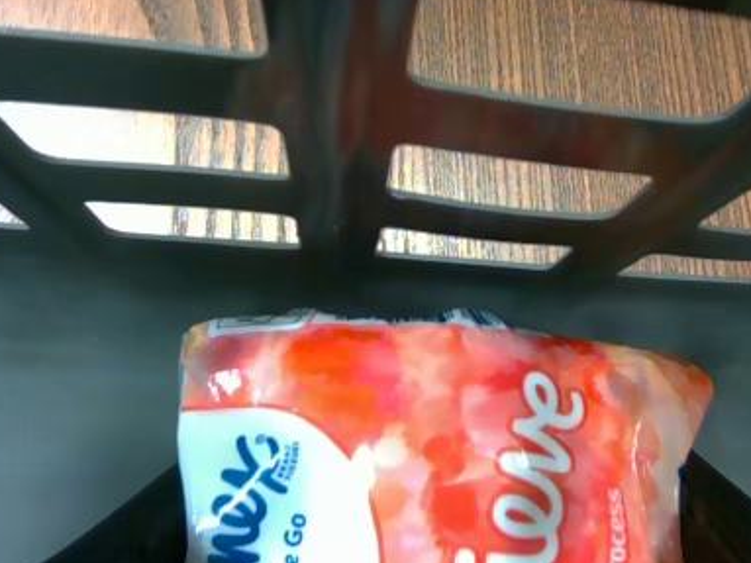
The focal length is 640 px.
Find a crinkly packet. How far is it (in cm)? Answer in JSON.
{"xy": [450, 450], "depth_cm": 7.2}
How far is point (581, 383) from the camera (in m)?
0.08
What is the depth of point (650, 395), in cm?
8.3
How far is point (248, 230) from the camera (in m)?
0.09
